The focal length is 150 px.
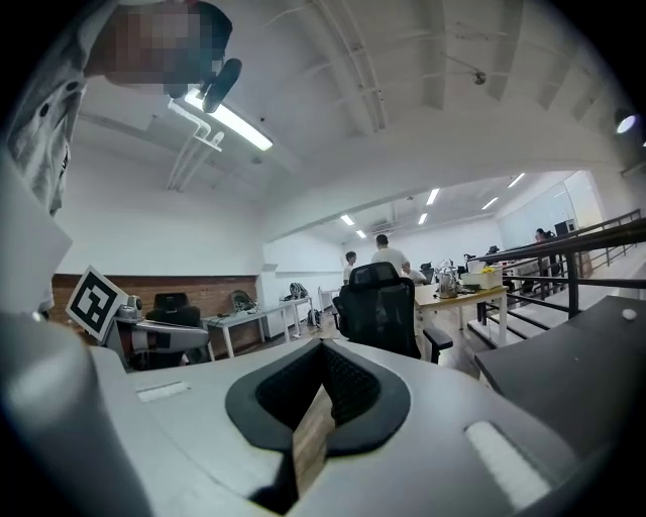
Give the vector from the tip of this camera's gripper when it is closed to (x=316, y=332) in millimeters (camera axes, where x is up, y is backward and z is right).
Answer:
(-1471, -3101, -148)

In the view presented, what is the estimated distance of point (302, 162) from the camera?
8.788ft

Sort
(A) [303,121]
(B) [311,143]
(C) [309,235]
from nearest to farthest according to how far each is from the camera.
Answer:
(A) [303,121], (B) [311,143], (C) [309,235]

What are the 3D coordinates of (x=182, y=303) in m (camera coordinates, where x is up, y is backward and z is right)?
(-0.378, -1.125, -1.336)

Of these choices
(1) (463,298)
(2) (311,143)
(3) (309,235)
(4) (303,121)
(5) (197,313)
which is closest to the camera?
(1) (463,298)

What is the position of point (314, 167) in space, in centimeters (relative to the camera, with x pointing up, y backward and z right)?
(183.7, -264.5, -17.3)

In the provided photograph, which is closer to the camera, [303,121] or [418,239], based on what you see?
[303,121]

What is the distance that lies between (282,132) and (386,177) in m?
1.80

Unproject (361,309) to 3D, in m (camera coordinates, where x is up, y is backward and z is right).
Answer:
(-0.319, -1.024, 0.266)

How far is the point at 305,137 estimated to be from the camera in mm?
2177

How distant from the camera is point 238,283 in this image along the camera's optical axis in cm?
275.3

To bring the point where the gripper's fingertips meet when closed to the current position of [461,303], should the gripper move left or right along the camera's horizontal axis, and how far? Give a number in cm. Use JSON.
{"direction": "right", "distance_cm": 109.5}

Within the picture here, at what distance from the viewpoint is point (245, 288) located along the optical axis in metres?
2.87

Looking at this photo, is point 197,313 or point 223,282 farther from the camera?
point 223,282

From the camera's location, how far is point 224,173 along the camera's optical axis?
2208 mm

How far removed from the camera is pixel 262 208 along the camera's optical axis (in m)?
3.23

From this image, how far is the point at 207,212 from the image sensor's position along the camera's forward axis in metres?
2.25

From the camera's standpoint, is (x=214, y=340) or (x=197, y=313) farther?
(x=214, y=340)

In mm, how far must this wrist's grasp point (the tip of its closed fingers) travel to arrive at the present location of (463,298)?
1414

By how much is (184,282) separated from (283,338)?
2.11 m

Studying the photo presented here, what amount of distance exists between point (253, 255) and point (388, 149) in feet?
10.37

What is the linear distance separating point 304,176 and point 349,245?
4174mm

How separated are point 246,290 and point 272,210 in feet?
5.72

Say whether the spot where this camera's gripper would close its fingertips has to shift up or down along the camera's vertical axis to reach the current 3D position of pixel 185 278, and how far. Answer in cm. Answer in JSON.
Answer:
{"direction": "down", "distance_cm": 17.5}

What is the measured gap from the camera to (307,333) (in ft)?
10.53

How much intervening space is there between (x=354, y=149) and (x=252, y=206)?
2409 mm

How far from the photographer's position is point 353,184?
7.613 feet
